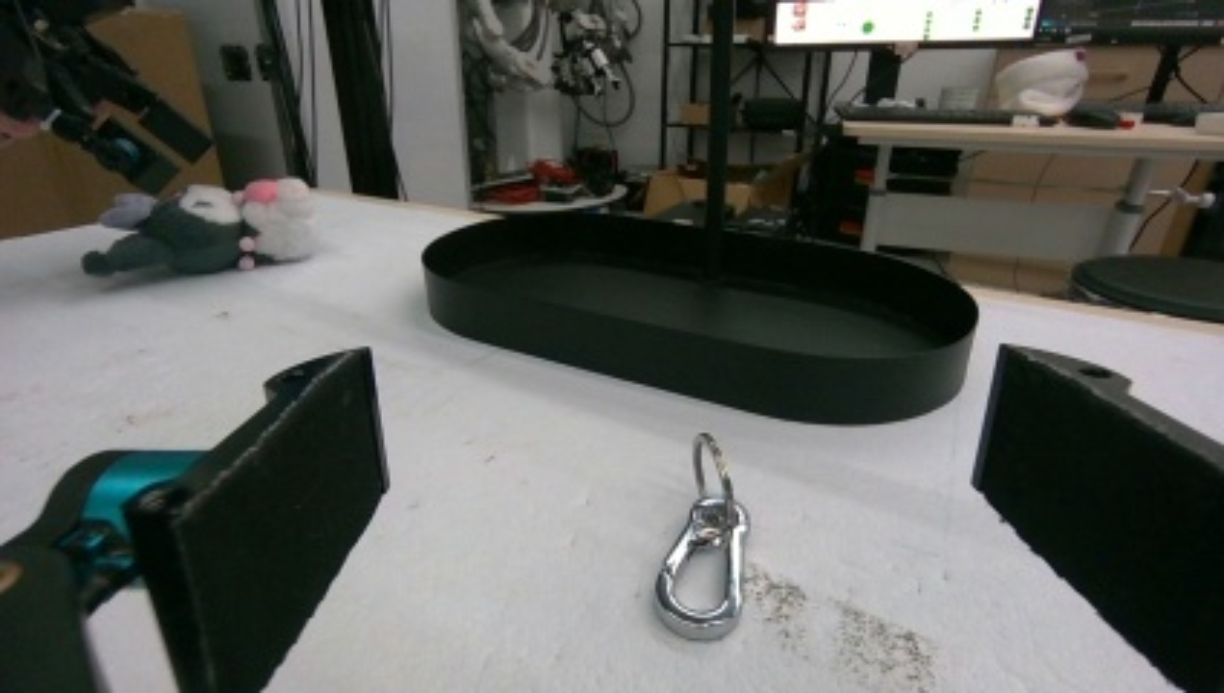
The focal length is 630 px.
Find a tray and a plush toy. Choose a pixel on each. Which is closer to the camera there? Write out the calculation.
Tray: at (801, 368), depth ≈ 24.0 cm
Plush toy: at (215, 229), depth ≈ 40.2 cm
Comparison: 24.0 < 40.2
Closer: tray
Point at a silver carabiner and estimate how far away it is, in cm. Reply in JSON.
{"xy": [717, 529], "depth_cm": 19.1}
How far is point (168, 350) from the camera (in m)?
0.310
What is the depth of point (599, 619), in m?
0.164
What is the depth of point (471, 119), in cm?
313.1
